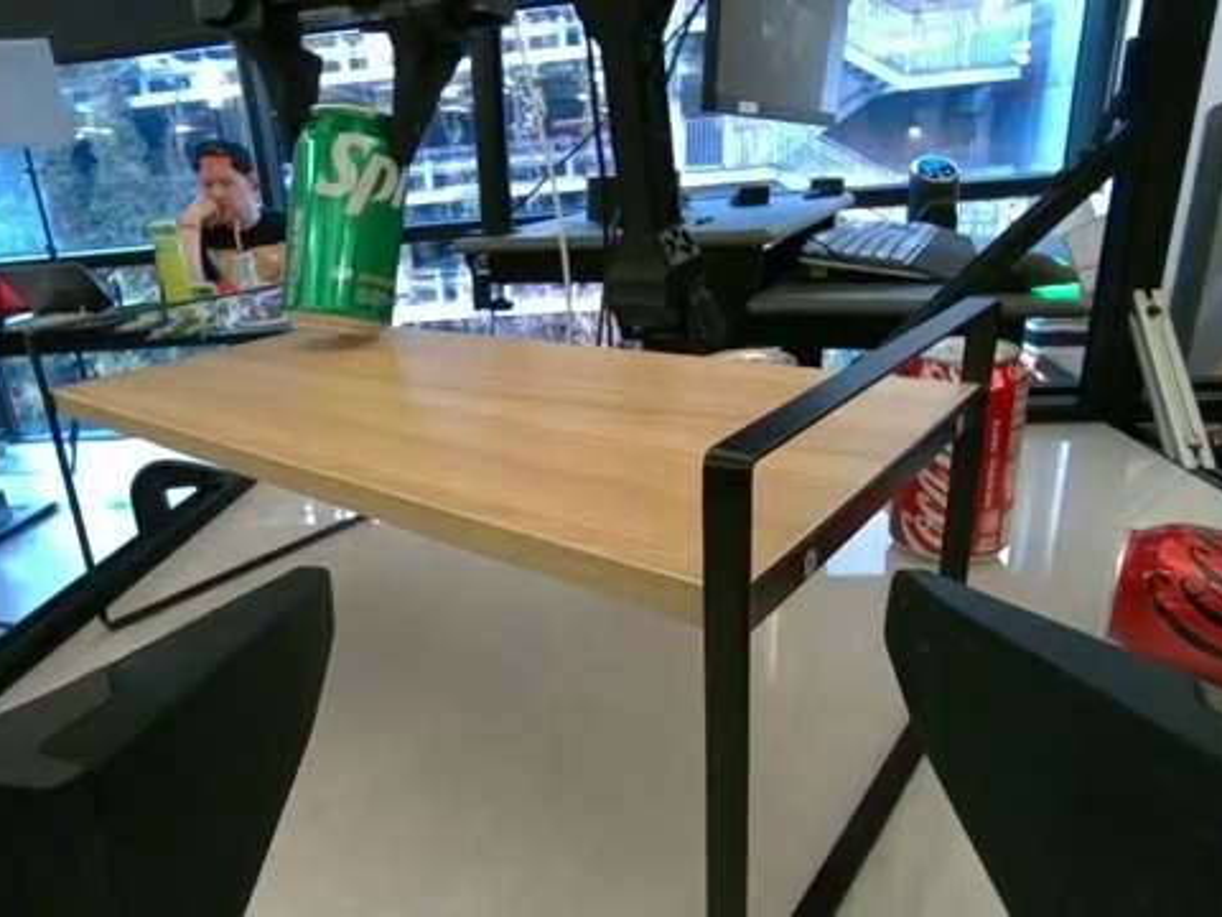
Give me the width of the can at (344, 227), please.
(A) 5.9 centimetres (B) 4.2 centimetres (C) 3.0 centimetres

A

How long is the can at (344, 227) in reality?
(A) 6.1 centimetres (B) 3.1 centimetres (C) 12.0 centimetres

C

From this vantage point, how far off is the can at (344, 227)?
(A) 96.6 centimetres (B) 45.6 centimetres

B

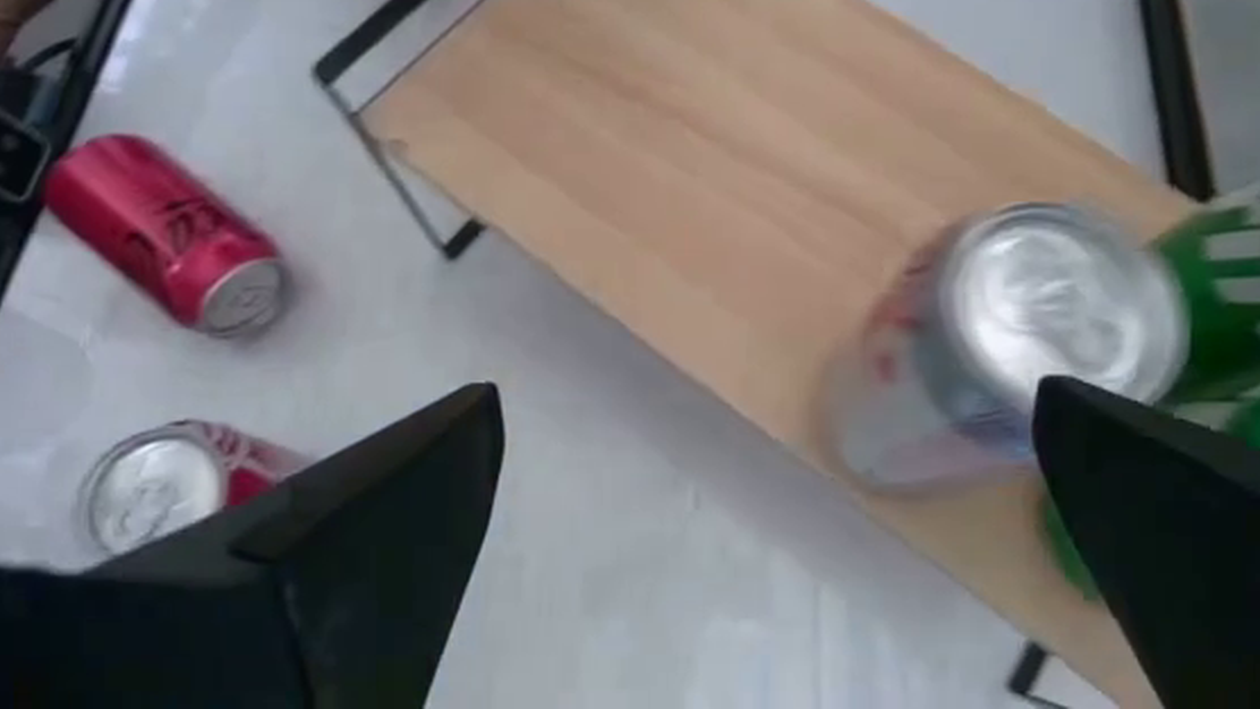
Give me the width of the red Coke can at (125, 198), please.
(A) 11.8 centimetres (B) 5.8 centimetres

B

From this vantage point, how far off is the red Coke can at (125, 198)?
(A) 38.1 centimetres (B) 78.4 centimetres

A

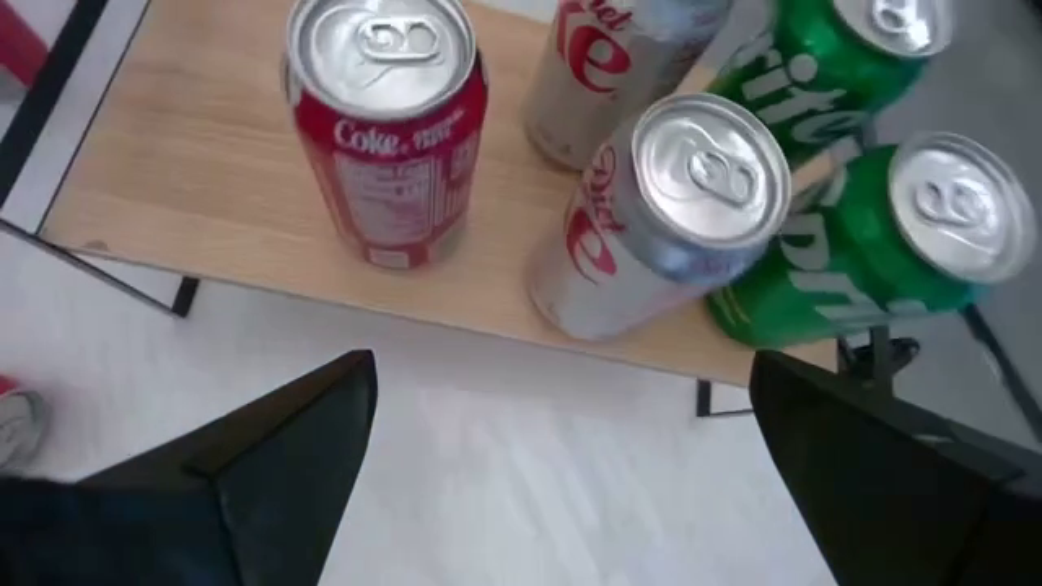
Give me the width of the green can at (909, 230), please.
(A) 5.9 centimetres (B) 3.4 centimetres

A

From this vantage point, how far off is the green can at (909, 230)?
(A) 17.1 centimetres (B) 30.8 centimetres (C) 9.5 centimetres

A

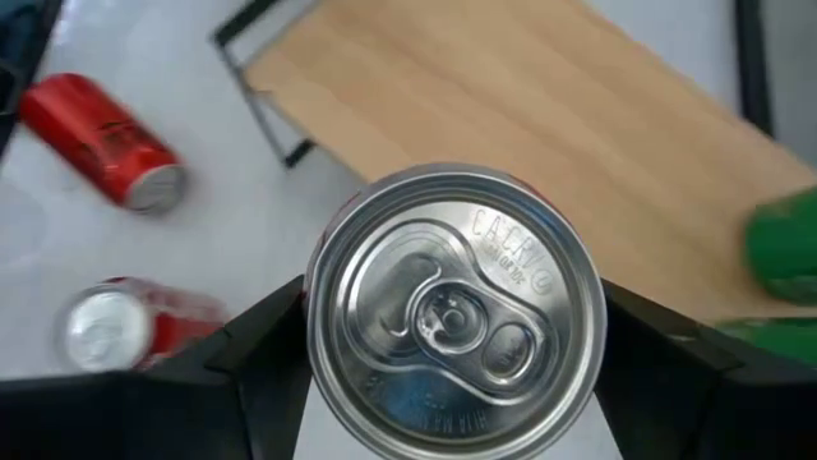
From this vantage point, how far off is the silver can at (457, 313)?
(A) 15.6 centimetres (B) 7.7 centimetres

B

